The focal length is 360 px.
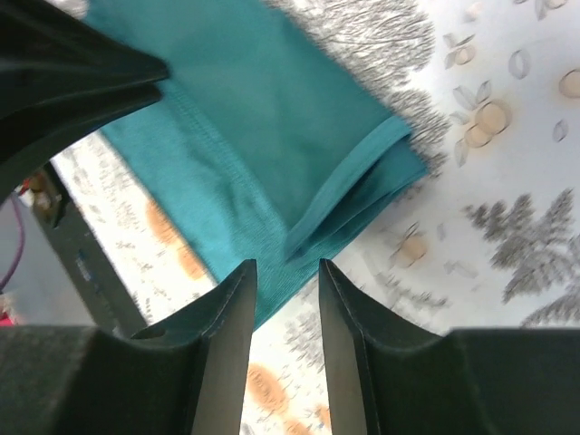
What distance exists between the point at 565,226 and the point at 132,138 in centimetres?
25.0

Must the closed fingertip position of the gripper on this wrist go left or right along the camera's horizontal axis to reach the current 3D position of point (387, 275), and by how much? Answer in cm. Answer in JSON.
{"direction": "right", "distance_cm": 4.7}

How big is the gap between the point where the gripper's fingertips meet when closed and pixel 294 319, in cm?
7.7

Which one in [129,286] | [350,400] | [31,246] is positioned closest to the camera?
[350,400]

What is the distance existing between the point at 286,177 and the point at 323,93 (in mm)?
45

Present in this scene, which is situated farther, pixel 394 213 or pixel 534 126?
pixel 394 213

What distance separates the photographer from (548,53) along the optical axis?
0.111m

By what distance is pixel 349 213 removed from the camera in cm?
15.0

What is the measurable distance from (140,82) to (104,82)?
21mm

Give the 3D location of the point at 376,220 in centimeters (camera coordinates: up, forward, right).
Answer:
(0.0, 16.4, 4.0)

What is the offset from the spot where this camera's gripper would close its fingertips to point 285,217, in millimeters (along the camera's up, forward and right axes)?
(21, 40, -1)

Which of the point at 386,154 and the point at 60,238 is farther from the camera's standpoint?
the point at 60,238

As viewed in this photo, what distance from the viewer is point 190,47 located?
191 mm

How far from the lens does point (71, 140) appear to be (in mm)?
184

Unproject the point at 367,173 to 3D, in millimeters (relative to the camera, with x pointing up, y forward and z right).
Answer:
(19, 141, 31)

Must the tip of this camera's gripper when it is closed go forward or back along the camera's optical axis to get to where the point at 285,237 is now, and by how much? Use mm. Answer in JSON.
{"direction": "forward", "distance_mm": 44}

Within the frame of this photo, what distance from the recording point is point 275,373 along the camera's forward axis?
0.243 meters

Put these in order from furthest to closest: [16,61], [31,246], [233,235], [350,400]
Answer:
[31,246] > [233,235] > [16,61] > [350,400]

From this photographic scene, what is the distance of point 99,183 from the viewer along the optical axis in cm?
31.7

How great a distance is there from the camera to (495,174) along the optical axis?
5.11 inches

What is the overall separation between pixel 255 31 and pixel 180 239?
0.513ft

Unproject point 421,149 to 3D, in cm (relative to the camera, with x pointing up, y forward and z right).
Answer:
(2.9, 14.3, 5.3)

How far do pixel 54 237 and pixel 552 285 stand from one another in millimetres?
489

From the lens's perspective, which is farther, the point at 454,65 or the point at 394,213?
the point at 394,213

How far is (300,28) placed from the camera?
0.158 metres

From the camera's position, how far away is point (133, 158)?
0.255 metres

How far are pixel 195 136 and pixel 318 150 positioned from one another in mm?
90
